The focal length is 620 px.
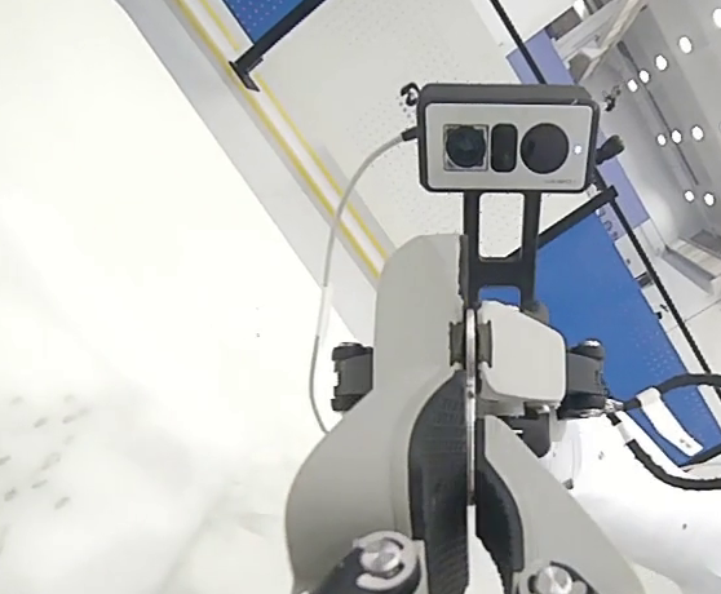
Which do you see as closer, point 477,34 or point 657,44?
point 477,34

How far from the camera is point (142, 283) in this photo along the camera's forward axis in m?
0.451

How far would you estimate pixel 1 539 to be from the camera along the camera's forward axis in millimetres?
263

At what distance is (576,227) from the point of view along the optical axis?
123.92 inches

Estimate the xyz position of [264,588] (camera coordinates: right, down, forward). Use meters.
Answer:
(-0.062, 0.176, 0.368)

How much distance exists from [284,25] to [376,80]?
18.45 inches

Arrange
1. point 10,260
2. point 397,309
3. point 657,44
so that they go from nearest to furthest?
point 397,309 → point 10,260 → point 657,44

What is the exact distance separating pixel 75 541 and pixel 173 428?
0.351 feet

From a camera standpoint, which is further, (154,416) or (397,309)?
(154,416)

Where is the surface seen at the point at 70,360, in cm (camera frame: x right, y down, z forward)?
(-15.1, 3.5, 35.4)

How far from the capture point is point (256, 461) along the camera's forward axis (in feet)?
1.431

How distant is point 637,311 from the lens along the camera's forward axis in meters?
3.156

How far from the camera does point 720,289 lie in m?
6.835

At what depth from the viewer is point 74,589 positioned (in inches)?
10.77

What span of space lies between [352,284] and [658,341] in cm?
165.6

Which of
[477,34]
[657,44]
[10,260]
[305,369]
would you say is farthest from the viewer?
[657,44]

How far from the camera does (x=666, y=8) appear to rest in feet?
26.662

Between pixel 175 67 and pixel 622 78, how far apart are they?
7.293 m

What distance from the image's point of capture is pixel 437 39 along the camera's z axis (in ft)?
10.067

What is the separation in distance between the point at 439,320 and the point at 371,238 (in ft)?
10.951

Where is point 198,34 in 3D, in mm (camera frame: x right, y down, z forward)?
(-691, -1132, 3154)

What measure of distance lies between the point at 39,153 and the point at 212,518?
250mm

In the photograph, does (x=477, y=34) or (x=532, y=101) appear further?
(x=477, y=34)
